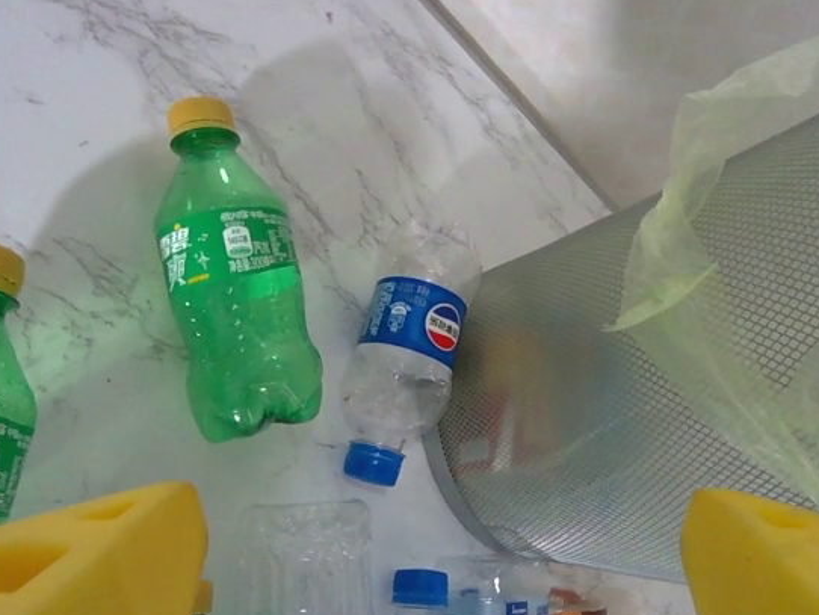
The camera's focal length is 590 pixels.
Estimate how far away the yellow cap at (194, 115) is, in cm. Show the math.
Physical span: about 2.9 cm
Endpoints: (169, 118), (232, 112)
Apparent span = sqrt((232 - 169)^2 + (118 - 112)^2) = 63 px
Depth = focal length * physical span / apparent span = 590 * 2.9 / 63 = 27.2 cm
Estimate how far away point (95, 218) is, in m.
0.275
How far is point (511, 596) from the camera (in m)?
0.328
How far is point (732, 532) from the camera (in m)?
0.080
